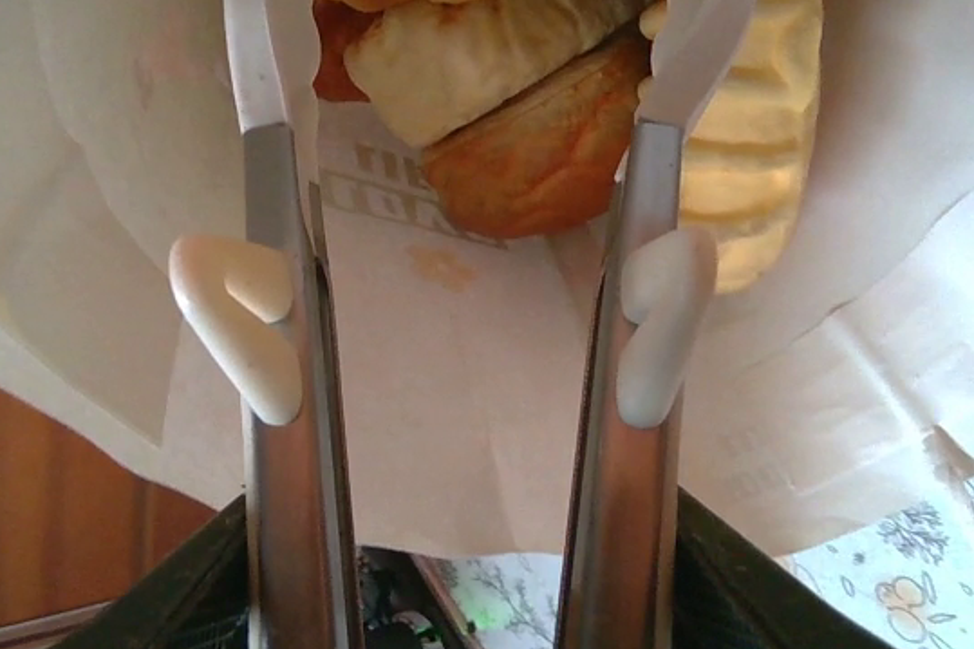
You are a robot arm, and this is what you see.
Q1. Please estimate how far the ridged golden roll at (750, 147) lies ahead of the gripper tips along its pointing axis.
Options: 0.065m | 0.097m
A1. 0.097m

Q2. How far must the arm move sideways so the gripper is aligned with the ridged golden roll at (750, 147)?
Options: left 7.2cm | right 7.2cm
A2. right 7.2cm

